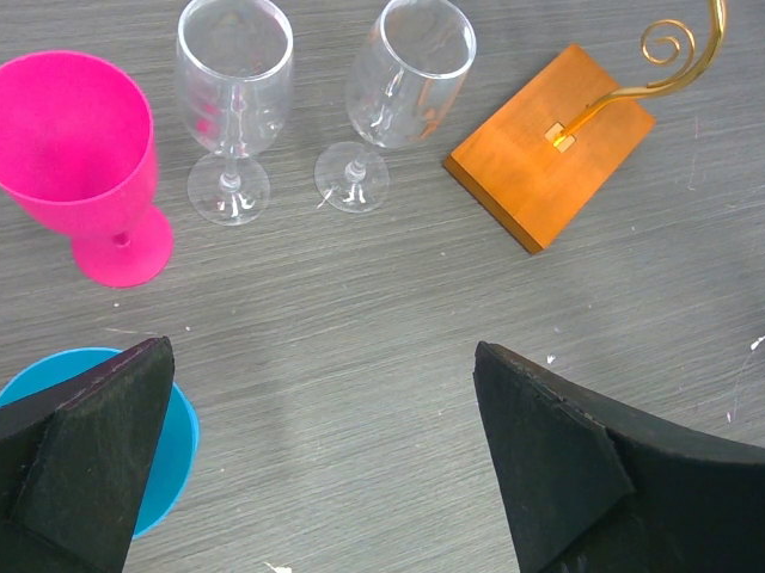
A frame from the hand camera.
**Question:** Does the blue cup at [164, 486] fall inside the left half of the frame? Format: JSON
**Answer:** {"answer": "yes"}

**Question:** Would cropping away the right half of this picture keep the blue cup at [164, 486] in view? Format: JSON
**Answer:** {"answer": "yes"}

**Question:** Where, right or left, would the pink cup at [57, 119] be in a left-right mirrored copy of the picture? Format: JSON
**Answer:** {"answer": "right"}

